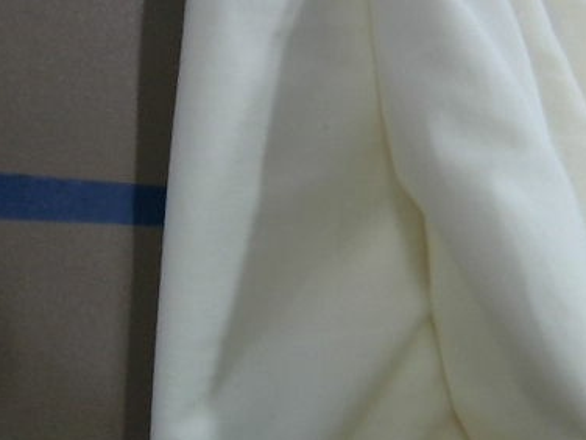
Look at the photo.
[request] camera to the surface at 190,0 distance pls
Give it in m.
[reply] Its depth is about 0.187 meters.
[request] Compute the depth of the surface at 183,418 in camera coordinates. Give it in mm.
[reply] It's 177 millimeters away.
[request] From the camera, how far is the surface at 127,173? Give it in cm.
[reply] Estimated at 17.5 centimeters.
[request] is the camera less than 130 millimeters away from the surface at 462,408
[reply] no
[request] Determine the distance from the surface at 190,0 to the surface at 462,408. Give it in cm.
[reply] That's roughly 13.7 centimeters.
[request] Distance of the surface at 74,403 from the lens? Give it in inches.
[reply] The depth is 6.5 inches.
